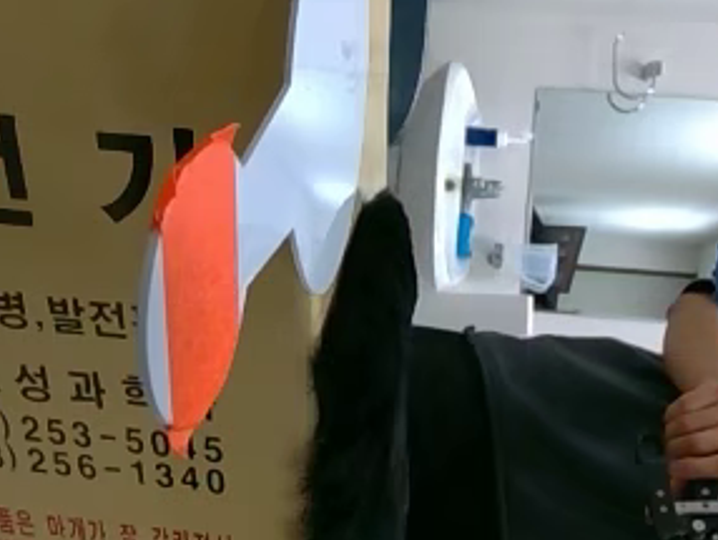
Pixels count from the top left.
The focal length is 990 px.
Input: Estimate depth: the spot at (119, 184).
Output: ~15.7 centimetres
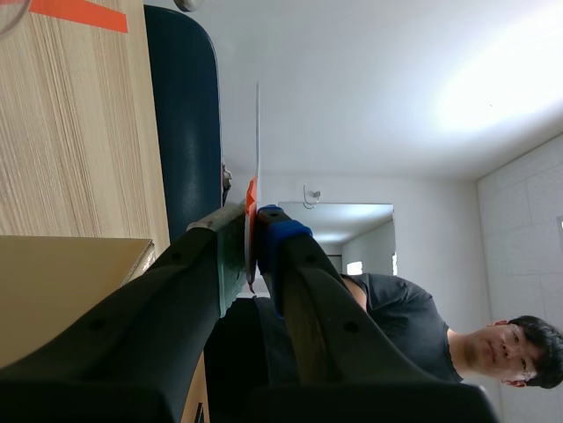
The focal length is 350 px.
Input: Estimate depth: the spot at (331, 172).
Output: ~276.9 centimetres
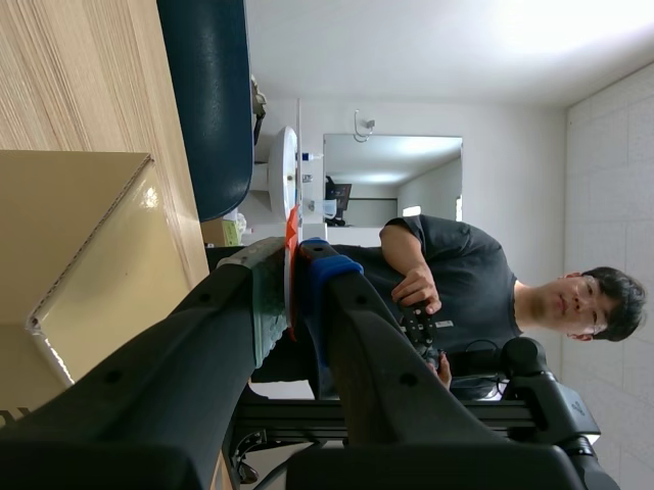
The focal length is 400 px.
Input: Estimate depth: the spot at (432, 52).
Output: ~202.2 centimetres
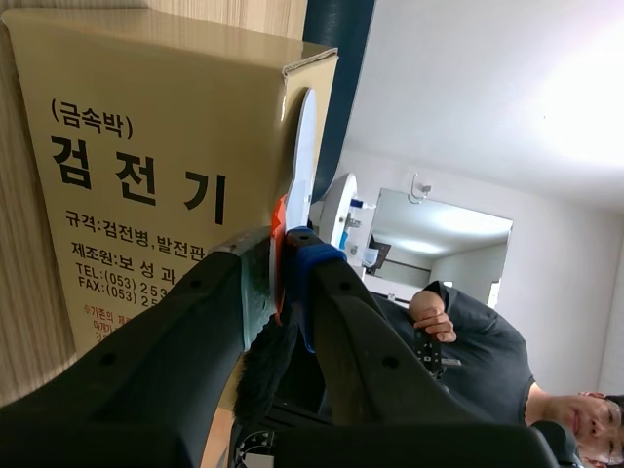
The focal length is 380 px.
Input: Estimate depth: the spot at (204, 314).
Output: ~7.6 centimetres
